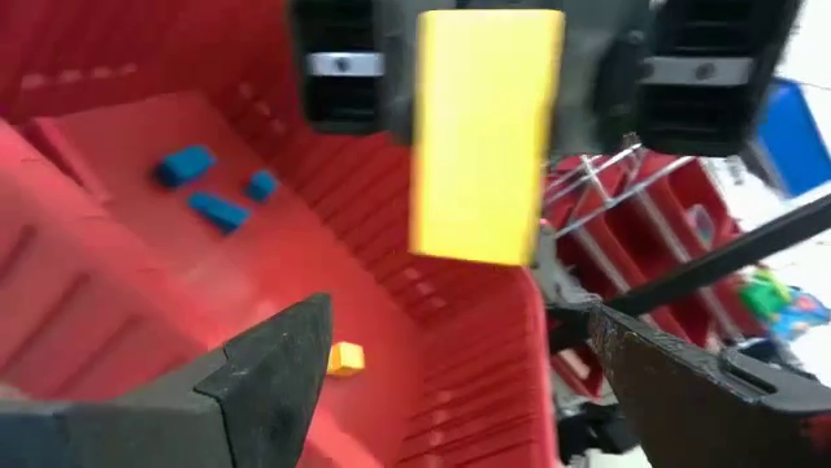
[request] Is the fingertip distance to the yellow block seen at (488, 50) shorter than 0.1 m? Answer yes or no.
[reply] Yes.
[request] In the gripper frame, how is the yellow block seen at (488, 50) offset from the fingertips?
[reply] Right: 0.006 m / up: 0.063 m / forward: 0.010 m.
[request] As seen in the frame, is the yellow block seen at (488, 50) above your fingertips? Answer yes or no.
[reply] Yes.
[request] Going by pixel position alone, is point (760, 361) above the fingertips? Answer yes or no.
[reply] No.
